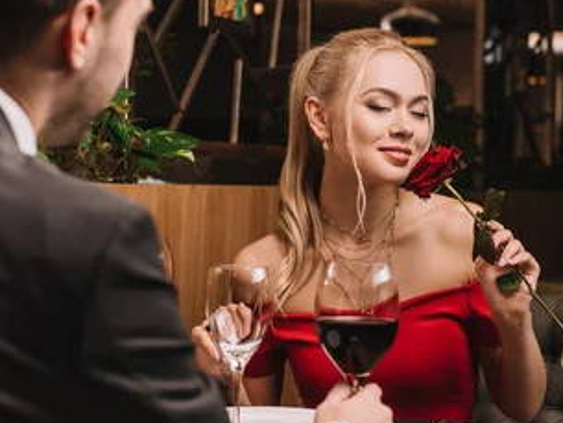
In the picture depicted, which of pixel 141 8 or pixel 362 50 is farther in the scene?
pixel 362 50

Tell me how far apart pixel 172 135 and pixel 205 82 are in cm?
104

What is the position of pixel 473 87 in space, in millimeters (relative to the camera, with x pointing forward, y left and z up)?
(6652, -930, 599)

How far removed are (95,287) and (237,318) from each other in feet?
2.49

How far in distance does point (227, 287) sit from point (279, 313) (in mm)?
694

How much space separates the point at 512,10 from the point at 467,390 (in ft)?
15.9

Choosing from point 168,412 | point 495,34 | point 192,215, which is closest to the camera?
point 168,412

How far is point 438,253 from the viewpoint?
8.64 feet

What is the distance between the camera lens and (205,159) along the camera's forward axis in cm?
361

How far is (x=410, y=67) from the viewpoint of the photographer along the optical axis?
2.60 metres

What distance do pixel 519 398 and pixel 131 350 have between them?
4.93ft

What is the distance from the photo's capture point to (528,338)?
241 centimetres

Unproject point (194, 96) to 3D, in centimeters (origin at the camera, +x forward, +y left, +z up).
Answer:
(386, 24, 32)

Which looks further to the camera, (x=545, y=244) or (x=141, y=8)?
(x=545, y=244)

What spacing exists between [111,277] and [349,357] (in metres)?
0.69

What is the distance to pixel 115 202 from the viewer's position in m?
1.12

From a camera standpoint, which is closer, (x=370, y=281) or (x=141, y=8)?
(x=141, y=8)

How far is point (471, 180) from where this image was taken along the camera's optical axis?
5.58 metres

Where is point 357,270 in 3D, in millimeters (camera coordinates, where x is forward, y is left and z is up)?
(1777, -98, -76)

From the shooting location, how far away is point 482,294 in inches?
102

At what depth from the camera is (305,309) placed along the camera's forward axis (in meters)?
2.57

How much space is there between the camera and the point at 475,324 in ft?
8.49

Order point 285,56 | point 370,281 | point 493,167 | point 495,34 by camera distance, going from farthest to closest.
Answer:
point 495,34 > point 493,167 > point 285,56 > point 370,281
